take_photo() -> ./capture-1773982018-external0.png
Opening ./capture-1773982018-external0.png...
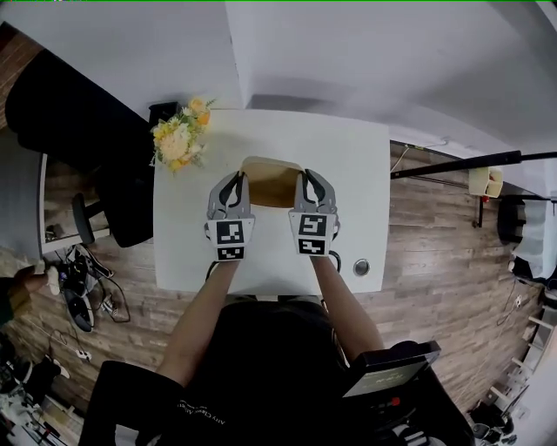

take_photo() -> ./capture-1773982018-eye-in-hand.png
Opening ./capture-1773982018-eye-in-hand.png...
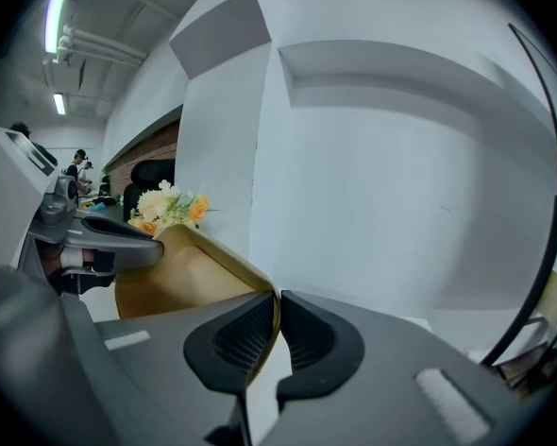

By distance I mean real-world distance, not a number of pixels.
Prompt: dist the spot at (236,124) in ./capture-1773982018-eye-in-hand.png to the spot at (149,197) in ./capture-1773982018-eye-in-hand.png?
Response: 28.4 centimeters.

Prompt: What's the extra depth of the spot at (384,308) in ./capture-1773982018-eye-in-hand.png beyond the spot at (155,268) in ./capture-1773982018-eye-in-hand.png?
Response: 30.3 centimeters.

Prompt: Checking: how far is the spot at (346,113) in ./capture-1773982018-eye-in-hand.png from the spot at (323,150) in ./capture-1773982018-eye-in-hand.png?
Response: 15.5 centimeters.

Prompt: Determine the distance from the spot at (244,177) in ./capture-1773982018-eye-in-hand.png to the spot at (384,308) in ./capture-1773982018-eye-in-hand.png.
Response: 68.3 centimeters.

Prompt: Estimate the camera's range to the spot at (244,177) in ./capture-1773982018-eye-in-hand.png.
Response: 35.0 centimeters.

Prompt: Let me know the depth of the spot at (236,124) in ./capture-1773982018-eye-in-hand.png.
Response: 33.6 centimeters.

